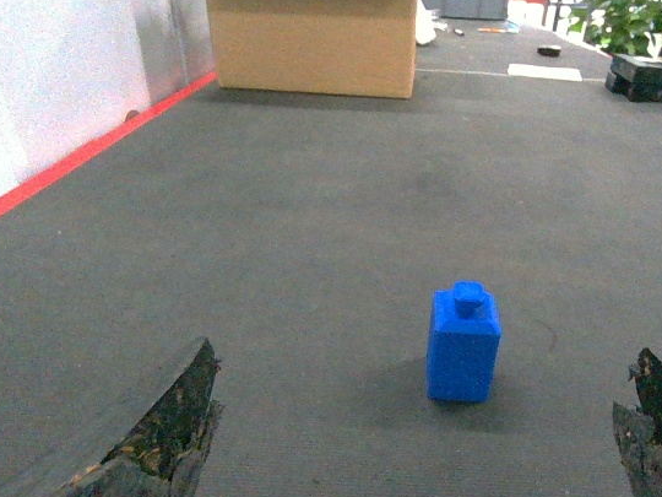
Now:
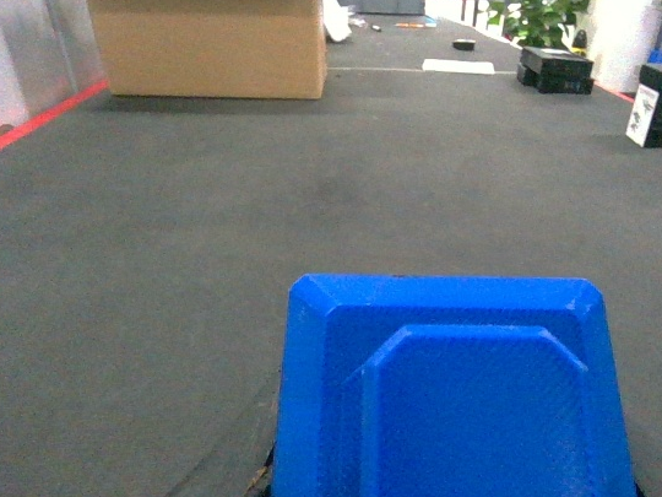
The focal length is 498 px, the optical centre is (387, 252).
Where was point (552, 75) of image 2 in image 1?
[645, 84]
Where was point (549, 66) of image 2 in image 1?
[643, 75]
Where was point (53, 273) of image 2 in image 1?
[188, 239]
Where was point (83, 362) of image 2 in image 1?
[223, 316]
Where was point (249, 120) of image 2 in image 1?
[345, 115]
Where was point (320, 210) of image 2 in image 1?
[419, 201]
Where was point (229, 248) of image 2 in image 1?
[339, 229]
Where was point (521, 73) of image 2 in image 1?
[611, 80]
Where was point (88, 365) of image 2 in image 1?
[227, 318]
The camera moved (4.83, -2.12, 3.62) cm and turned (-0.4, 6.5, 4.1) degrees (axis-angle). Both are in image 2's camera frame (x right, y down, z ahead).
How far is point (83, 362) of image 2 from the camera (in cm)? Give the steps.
In image 1: (223, 316)
Lens distortion: small
Corrected for the turn = (223, 316) rotated by (0.4, -6.5, -4.1) degrees = (163, 329)
Shift in x = 163 - 83 = 80 px
Pixels from centre = 163 - 387 = -224 px
Depth = (focal length * move right - pixels from centre * move ahead) / shift = (498 * 4.83 - (-224) * 3.62) / 80 = (2405.34 - (-810.88)) / 80 = 3216.22 / 80 = 40.2 cm
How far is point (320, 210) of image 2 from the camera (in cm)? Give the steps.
In image 1: (419, 201)
Lens distortion: small
Corrected for the turn = (419, 201) rotated by (0.4, -6.5, -4.1) degrees = (359, 197)
Shift in x = 359 - 320 = 39 px
Pixels from centre = 359 - 387 = -28 px
Depth = (focal length * move right - pixels from centre * move ahead) / shift = (498 * 4.83 - (-28) * 3.62) / 39 = (2405.34 - (-101.36)) / 39 = 2506.7 / 39 = 64.3 cm
